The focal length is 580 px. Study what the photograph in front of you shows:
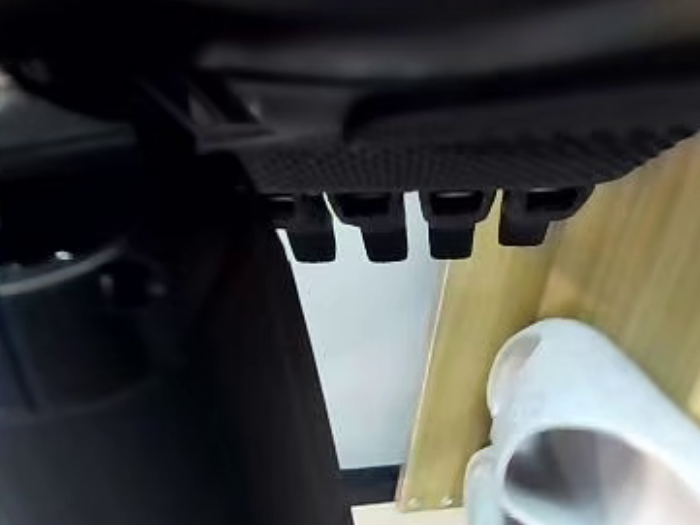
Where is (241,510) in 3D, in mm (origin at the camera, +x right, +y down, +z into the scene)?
(-10, 23, 51)

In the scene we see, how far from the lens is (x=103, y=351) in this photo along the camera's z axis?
4.3 cm

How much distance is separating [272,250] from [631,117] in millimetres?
37

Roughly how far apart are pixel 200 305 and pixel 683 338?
0.29 meters

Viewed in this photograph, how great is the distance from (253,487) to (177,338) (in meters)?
0.02

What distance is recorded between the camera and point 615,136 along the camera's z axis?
6.0cm

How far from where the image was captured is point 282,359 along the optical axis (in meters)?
0.06

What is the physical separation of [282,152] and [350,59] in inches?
0.60

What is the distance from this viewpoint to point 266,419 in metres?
0.05

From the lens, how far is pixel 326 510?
0.06 m

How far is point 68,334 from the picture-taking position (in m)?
0.04

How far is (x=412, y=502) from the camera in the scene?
16.34 inches

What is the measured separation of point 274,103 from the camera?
5.3cm

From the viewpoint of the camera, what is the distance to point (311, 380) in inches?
2.57

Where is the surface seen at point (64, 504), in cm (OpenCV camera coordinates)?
(-2.2, 1.9, 4.5)

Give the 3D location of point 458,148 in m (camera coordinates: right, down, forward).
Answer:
(0.011, -0.012, 0.062)

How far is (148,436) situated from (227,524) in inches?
0.46
